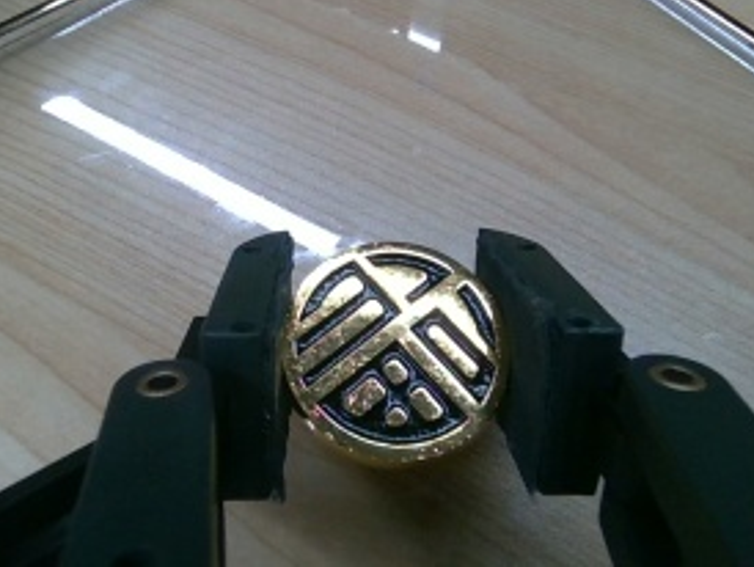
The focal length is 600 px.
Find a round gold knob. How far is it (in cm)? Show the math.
Pixel: (389, 350)
Opposite edges: (372, 247), (414, 460)
Span in the image = √((414 − 372)² + (460 − 247)²) = 217 px
Actual span ≈ 3.0 cm
Distance from the camera = focal length × actual span / span in the image = 600 × 3.0 / 217 = 8.3 cm
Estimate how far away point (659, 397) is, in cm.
6.3
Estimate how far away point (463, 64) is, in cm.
14.7
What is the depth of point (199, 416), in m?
0.06
